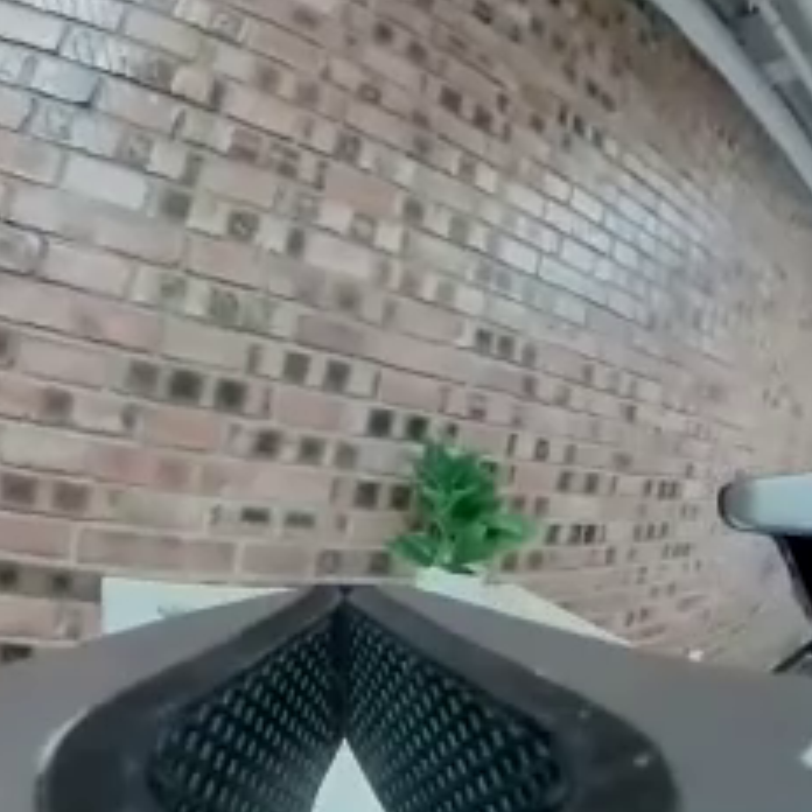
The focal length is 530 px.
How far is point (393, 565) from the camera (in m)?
0.882
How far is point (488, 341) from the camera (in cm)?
96.3
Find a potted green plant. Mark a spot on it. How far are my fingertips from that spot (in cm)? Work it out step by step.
Where the fingertips would meet: at (368, 585), depth ≈ 11.0 cm
Potted green plant: at (460, 530), depth ≈ 76.2 cm
Forward = object depth - fingertip depth = 76.2 - 11.0 = 65.2 cm
Right of the fingertips ≈ 18.5 cm
Down from the fingertips ≈ 23.0 cm
Distance = √(forward² + right² + down²) = √(65.2² + 18.5² + 23.0²) = 71.6 cm
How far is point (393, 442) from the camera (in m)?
0.874
